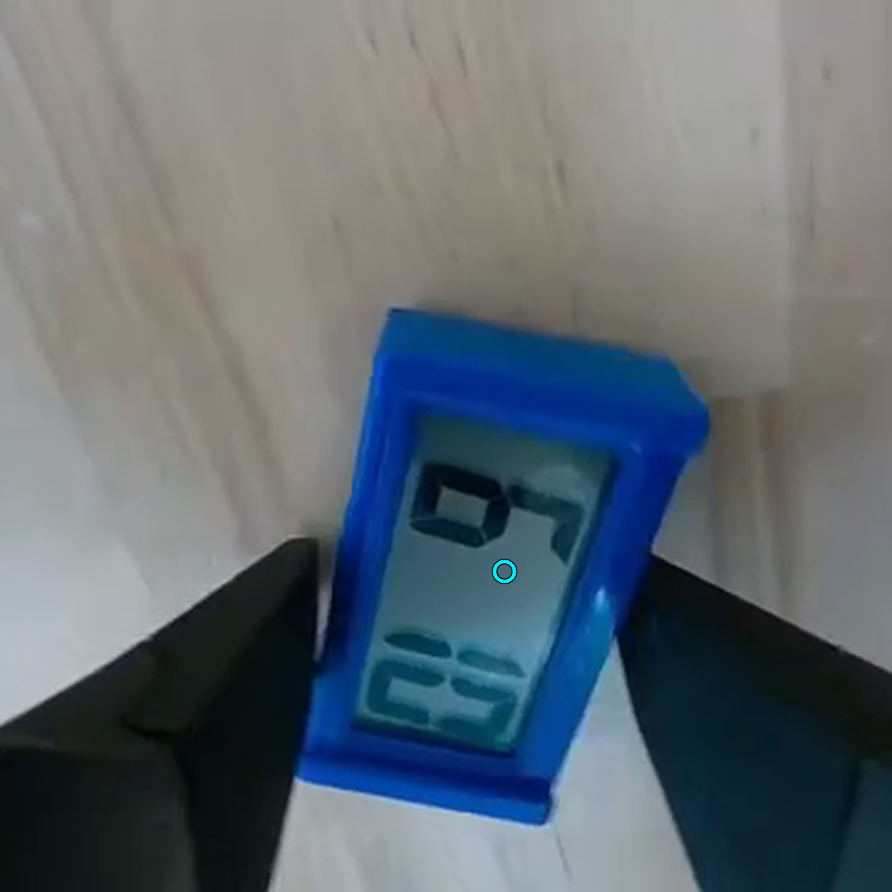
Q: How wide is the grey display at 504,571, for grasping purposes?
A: roughly 2.0 cm
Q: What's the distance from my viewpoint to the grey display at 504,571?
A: roughly 8.6 cm
